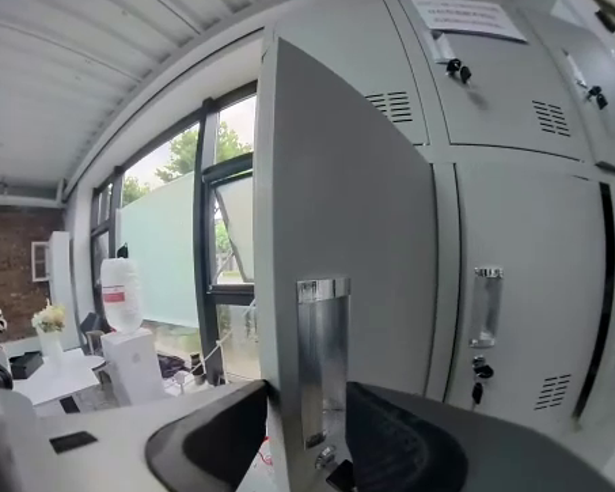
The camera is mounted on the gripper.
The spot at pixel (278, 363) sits 0.087 meters from the camera.
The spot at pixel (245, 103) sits 1.457 meters from the camera.
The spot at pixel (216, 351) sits 1.324 meters from the camera.
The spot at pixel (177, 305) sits 1.525 meters from the camera.
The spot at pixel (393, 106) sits 0.294 meters from the camera.
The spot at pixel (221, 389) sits 0.075 meters from the camera.
